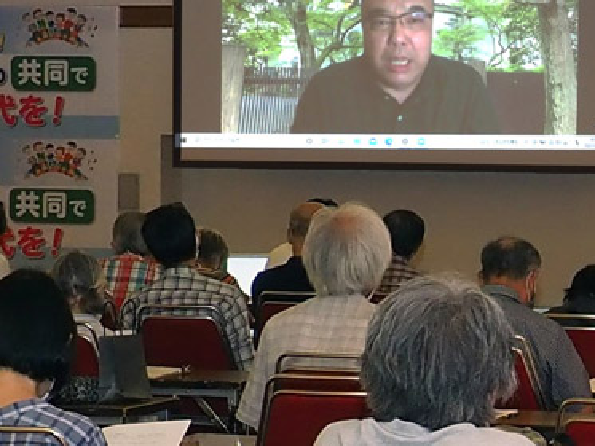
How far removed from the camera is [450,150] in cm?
1165

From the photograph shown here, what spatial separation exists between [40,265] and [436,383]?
10116 mm

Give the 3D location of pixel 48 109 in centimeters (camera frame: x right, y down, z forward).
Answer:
(-170, -78, 1281)

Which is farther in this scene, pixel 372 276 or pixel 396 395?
pixel 372 276

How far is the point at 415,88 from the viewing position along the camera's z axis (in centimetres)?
1173

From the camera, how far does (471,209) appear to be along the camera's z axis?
39.5 feet

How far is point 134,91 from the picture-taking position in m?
12.6

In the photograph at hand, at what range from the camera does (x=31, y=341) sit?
3.76 meters

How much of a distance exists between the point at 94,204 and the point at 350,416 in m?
8.21

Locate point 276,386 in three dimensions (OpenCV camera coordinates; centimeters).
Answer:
(-5, 43, 486)

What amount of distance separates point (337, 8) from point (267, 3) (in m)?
0.47

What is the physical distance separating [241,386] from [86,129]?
22.2 ft

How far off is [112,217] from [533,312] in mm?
7084

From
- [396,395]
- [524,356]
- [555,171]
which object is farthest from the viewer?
[555,171]

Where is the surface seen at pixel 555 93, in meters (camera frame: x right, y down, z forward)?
(1.61, -0.81, 11.39)

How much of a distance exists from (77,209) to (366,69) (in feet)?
7.59

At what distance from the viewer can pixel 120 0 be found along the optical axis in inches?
492

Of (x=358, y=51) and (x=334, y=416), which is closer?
(x=334, y=416)

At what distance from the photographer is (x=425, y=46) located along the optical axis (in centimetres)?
1176

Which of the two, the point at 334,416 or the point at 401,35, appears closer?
the point at 334,416

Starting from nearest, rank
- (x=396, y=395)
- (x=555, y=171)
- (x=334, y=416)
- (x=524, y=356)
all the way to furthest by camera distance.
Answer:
(x=396, y=395), (x=334, y=416), (x=524, y=356), (x=555, y=171)

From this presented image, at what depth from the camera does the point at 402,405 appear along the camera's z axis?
2.79 m

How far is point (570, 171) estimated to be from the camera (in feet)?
37.2
